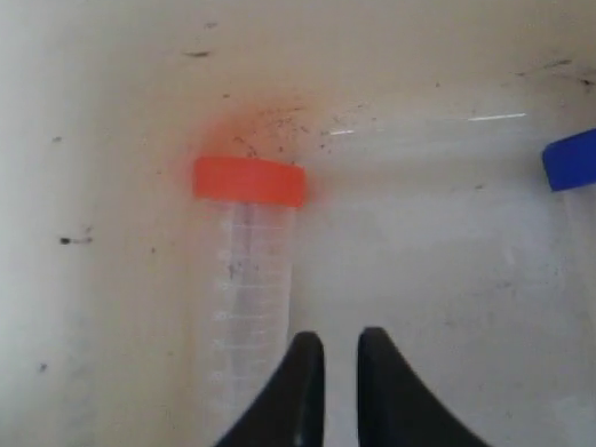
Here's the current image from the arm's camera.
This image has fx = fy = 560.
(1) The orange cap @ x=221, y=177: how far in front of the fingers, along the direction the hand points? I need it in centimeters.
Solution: Roughly 5.9 cm.
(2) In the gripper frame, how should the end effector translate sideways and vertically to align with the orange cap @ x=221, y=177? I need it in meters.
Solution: Move 0.033 m left and 0.026 m up.
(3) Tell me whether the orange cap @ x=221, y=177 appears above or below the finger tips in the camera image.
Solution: The orange cap @ x=221, y=177 appears above the finger tips in the camera image.
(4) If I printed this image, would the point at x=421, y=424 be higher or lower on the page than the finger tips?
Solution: In the image, the point at x=421, y=424 appears lower than the finger tips.
